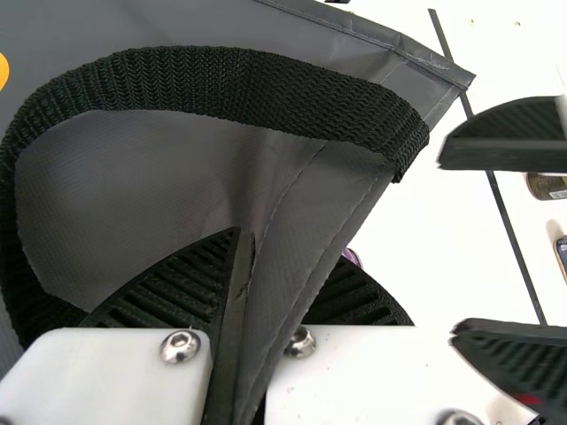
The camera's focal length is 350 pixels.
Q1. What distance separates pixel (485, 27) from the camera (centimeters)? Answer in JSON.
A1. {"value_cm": 58.5}

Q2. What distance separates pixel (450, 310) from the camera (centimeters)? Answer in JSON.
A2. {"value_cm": 43.1}

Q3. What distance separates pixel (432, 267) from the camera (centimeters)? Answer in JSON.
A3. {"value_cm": 43.3}

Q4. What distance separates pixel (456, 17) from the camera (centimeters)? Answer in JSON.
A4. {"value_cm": 55.5}

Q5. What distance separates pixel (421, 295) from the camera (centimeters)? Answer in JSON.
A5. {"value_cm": 41.7}

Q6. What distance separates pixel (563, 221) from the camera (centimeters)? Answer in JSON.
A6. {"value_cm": 56.8}

